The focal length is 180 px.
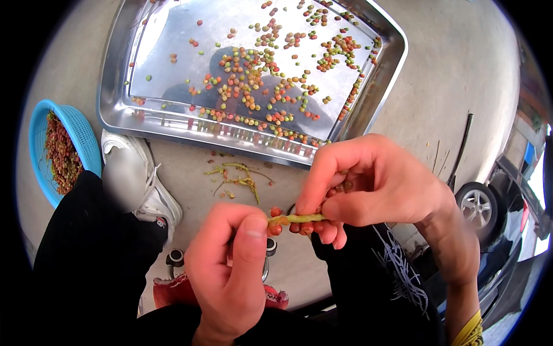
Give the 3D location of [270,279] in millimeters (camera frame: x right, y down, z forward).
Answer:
(-79, 500, 758)

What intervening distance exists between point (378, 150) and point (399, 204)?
0.131 feet

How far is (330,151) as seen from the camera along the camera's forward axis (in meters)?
0.113

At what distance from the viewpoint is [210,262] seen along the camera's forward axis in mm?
94

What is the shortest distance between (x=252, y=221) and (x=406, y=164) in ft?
0.364

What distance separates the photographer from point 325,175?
0.112 meters

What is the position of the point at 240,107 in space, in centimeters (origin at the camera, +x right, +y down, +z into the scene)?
(-7.7, -11.5, 27.1)

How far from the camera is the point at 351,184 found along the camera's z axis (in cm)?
13.4

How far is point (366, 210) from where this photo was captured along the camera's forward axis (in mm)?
94

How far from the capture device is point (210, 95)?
24.3cm

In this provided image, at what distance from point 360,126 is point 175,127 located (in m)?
0.355

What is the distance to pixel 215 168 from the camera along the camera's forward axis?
1.069 ft

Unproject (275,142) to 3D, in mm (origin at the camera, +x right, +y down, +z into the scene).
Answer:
(-22, -65, 332)

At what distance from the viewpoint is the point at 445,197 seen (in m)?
0.107

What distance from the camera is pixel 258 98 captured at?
272 millimetres
